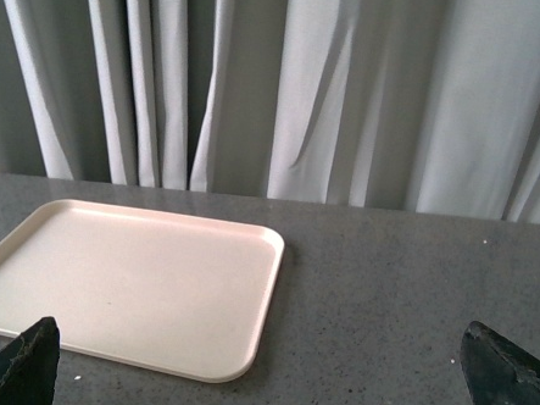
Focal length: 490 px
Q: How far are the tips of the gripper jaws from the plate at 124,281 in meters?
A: 0.412
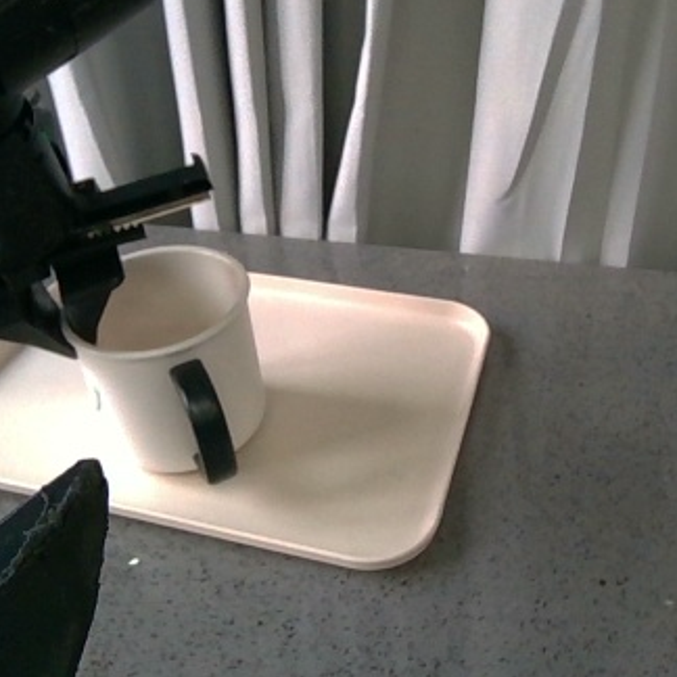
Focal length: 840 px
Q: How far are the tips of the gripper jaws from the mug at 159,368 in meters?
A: 0.298
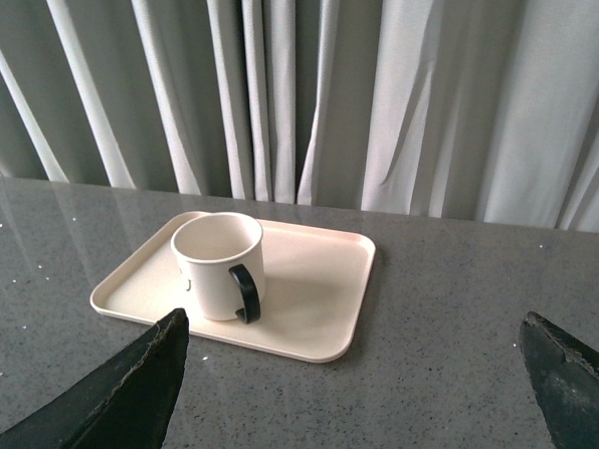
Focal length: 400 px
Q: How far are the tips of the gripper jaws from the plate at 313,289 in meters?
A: 0.380
